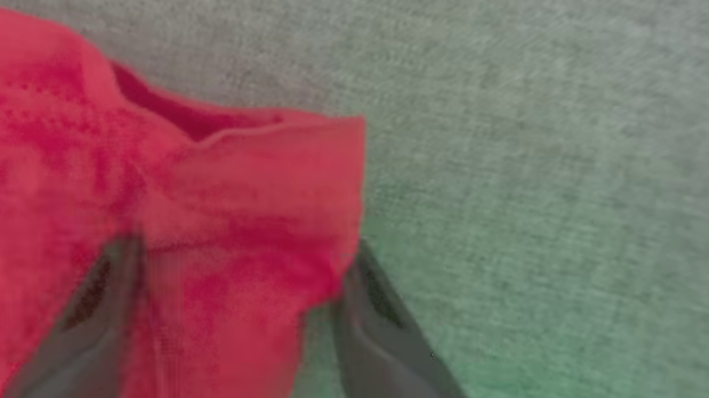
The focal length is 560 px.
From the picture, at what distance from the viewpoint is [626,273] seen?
4.75 inches

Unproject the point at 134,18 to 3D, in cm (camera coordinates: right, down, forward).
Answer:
(-4.6, -3.8, 11.1)

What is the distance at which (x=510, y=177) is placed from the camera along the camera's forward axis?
11.8 cm

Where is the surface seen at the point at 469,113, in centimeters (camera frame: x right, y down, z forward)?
(2.2, -1.7, 11.7)

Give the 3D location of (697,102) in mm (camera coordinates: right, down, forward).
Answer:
(63, -19, 121)

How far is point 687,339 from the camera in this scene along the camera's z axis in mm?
122

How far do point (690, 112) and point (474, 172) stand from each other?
0.041 meters

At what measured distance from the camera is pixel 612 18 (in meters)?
0.119

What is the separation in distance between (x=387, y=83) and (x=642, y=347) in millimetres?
68

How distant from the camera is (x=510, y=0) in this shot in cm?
11.8

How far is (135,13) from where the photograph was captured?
0.111m

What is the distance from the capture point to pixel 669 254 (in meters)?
0.121

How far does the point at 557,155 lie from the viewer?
119mm

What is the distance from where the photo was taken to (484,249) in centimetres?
11.7
